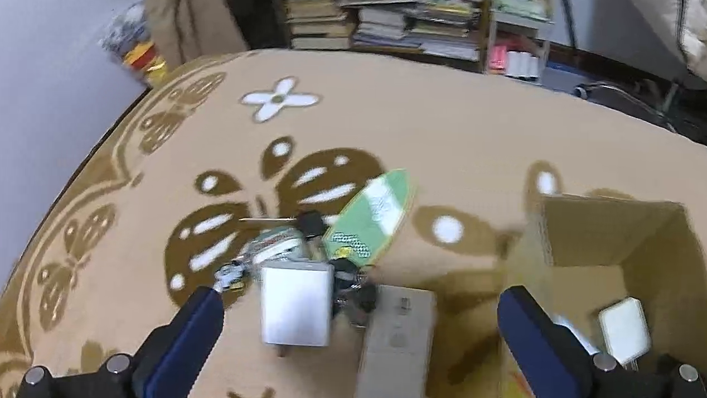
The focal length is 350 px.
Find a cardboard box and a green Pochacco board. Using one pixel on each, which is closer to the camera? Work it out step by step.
Cardboard box: at (584, 255), depth ≈ 25.3 cm
Green Pochacco board: at (367, 224), depth ≈ 31.5 cm
Compare the depths: 25.3 < 31.5
Answer: cardboard box
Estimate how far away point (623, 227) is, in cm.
21.3
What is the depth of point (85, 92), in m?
0.904
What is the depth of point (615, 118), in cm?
39.8
